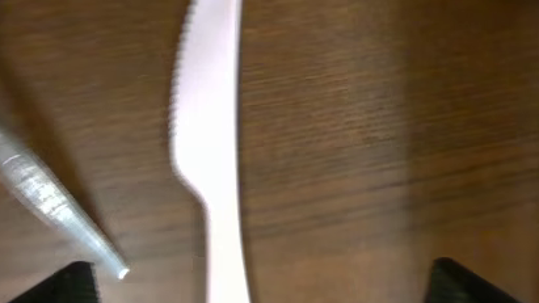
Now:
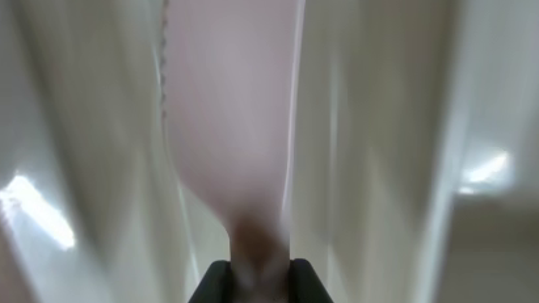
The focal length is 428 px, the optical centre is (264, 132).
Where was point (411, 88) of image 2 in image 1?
out of view
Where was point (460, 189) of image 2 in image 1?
out of view
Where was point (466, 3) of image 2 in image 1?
out of view
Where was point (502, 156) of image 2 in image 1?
out of view
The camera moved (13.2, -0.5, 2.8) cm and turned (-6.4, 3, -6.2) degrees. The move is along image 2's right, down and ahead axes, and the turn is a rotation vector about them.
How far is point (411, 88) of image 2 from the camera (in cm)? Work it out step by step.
Same point in image 1: out of view, so can't triangulate
Depth by eye ≈ 13.1 cm
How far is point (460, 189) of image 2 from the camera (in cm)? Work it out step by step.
Same point in image 1: out of view, so can't triangulate
Depth by eye ≈ 15.0 cm
